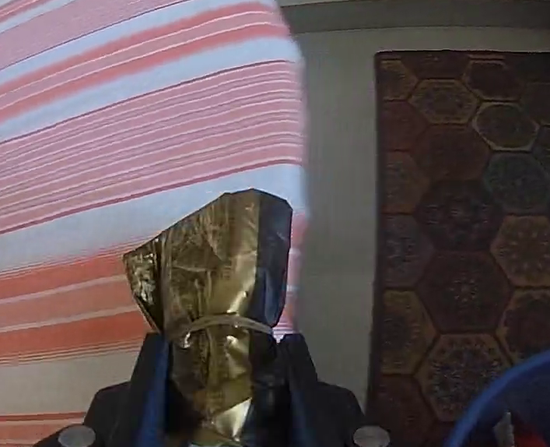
Could you estimate how far the point at (25,176) is from the camera? Reply in plain English.
Answer: The image puts the point at (25,176) at a depth of 0.264 m.
What distance separates the point at (132,410) from the camera? Reply in plain English.
Answer: The scene depth at the point at (132,410) is 0.078 m.
Has the point at (265,213) got more than 0.07 m of space between it and the camera? True or false?
Answer: true
Determine the distance from the point at (132,410) to the point at (25,176). Reply in plain English.
Answer: The actual distance between the point at (132,410) and the point at (25,176) is close to 0.234 m.
What depth would a depth sensor at the camera report for the point at (29,421)? Reply in plain English.
Answer: The distance from the camera to the point at (29,421) is 0.177 m.
At what distance from the camera does the point at (44,365) appear? Reply in plain English.
Answer: The scene depth at the point at (44,365) is 0.192 m.
